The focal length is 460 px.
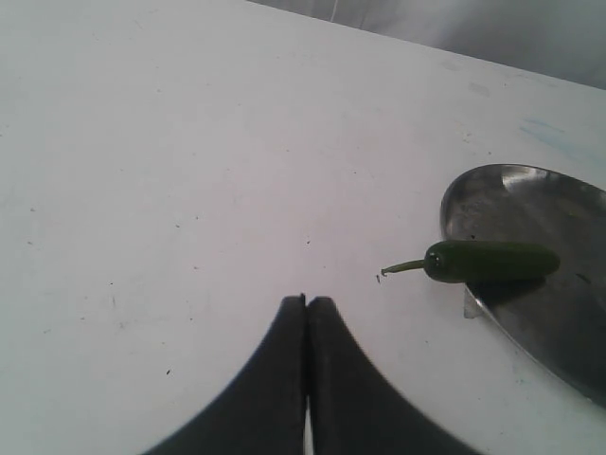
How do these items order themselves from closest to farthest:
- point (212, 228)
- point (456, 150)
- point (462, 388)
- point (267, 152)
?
point (462, 388), point (212, 228), point (267, 152), point (456, 150)

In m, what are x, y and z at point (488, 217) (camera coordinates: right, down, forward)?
(0.165, 0.010, 0.413)

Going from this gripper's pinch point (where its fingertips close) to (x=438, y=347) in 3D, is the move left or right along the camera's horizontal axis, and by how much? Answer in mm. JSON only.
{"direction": "right", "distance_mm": 85}

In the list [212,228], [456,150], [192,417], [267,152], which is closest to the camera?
[192,417]

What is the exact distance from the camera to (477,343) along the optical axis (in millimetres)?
307

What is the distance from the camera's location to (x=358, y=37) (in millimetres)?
734

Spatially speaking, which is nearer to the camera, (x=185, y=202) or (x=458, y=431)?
(x=458, y=431)

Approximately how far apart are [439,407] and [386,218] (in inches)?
6.29

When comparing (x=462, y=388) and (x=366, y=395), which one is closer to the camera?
(x=366, y=395)

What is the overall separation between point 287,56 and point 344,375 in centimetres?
56.9

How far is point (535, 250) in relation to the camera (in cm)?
35.6

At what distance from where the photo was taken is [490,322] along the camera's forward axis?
1.065ft

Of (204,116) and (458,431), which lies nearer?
(458,431)

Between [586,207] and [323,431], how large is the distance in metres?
0.461

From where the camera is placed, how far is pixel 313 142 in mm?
452

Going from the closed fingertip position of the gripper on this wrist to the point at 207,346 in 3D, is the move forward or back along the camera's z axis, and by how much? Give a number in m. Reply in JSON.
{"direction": "forward", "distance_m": 0.137}

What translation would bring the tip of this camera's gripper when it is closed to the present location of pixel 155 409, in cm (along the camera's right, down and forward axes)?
(-7.1, 6.5, 10.5)

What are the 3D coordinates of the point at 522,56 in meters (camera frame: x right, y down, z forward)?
(0.371, -0.252, 0.791)

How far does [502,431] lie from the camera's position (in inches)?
10.32

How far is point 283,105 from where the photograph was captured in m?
0.495

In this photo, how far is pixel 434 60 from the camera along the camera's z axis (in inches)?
29.23

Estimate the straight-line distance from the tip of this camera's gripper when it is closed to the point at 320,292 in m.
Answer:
0.188

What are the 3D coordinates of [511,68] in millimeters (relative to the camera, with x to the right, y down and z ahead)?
(360, -235, 805)

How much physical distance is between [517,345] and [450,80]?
476mm

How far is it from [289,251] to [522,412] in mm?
172

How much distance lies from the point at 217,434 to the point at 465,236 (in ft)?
1.160

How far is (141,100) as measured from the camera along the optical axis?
433 mm
